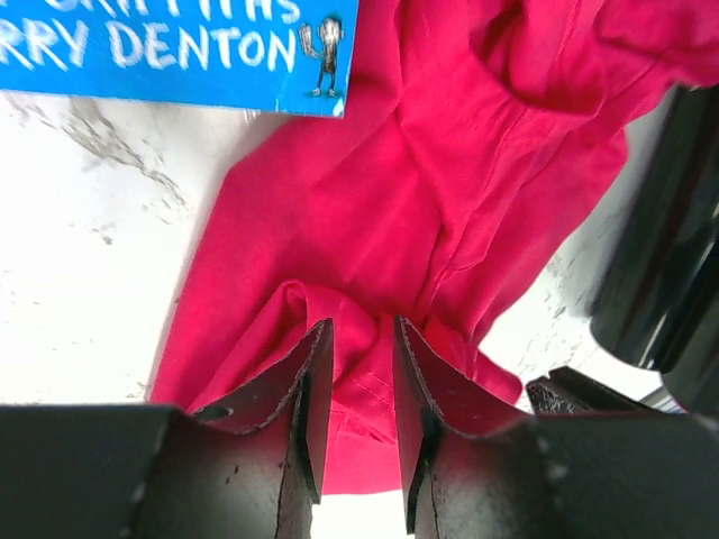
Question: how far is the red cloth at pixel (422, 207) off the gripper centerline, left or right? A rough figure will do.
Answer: 3 cm right

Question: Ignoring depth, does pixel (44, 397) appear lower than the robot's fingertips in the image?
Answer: Yes

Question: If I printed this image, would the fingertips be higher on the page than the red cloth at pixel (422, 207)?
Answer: No

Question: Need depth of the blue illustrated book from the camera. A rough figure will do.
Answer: Around 12 cm

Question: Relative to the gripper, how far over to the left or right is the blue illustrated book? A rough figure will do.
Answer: 3 cm left

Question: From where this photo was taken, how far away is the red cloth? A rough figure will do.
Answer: Around 20 cm

